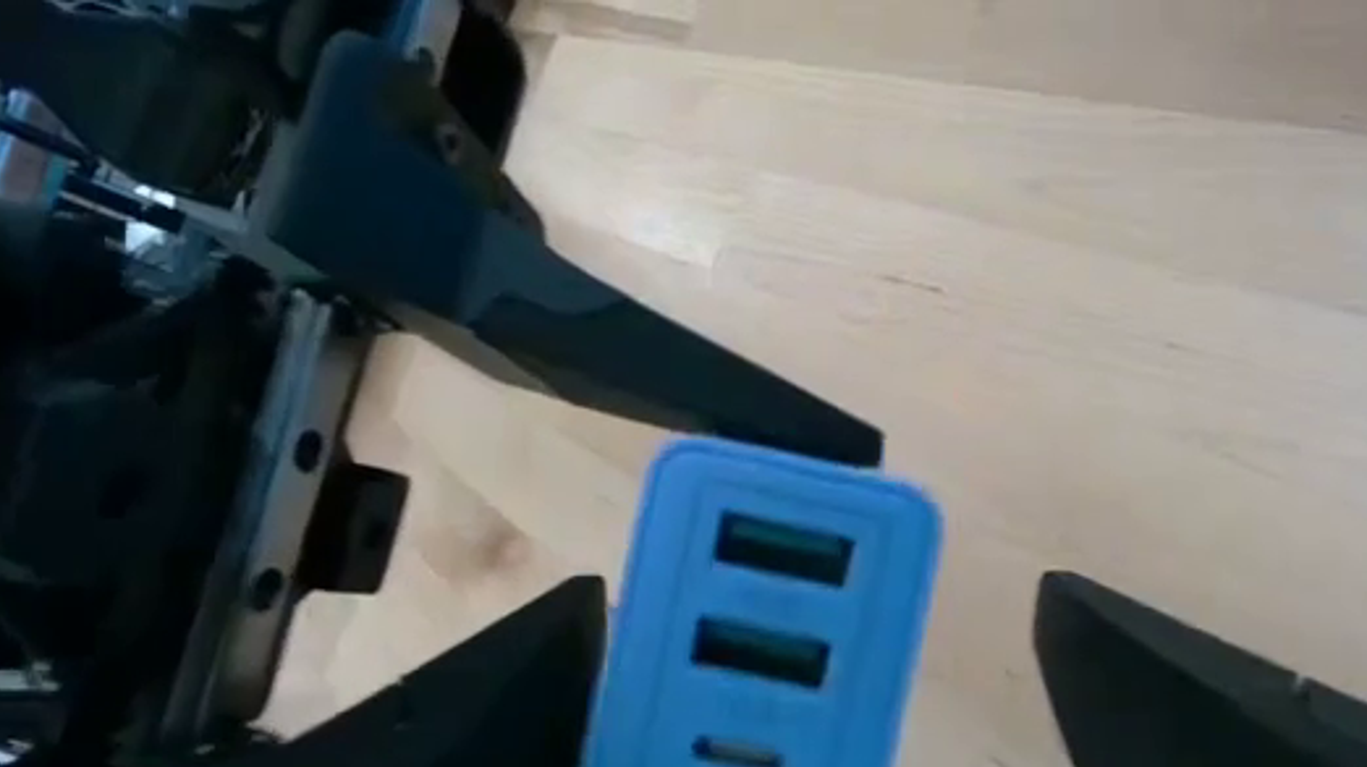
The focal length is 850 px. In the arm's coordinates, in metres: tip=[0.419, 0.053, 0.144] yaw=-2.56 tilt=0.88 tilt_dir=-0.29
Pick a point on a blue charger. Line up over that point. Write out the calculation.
Blue charger: pixel (734, 687)
Spot straight below the gripper: (832, 613)
Error right in the picture ≈ 0.009 m (measured in the arm's xy plane; from this camera angle, the point appears left of the landing spot)
Error up in the picture ≈ -0.010 m
Picture right, in the arm's axes = (cos(yaw), sin(yaw)) = (cos(-2.56), sin(-2.56)) = (-0.836, -0.549)
Picture up, in the arm's axes = (-sin(yaw), cos(yaw)) = (0.549, -0.836)
Move = error right · picture right + error up · picture up = 0.009 · (-0.836, -0.549) + (-0.010) · (0.549, -0.836) = (-0.013, 0.003) m
Target = tip + move = (0.419, 0.053) + (-0.013, 0.003) = (0.406, 0.056) m
Distance to move = √((-0.013)² + 0.003²) = 0.013 m
Lined up already (within 0.02 m)? 0.013 < 0.02, so yes
